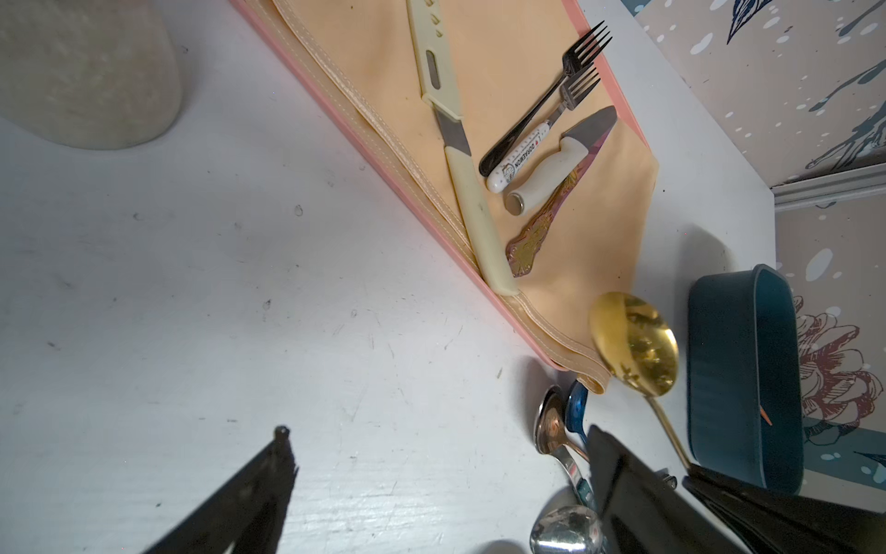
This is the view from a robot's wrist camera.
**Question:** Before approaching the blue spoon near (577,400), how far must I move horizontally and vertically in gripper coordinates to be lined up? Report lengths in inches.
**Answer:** 4.2 inches to the right, 4.2 inches down

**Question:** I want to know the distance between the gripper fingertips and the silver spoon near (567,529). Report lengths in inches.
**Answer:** 9.1 inches

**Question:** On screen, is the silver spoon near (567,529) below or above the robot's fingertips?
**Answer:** below

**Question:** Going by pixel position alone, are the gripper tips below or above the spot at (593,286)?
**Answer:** below

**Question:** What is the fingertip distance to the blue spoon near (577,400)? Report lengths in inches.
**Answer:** 7.3 inches

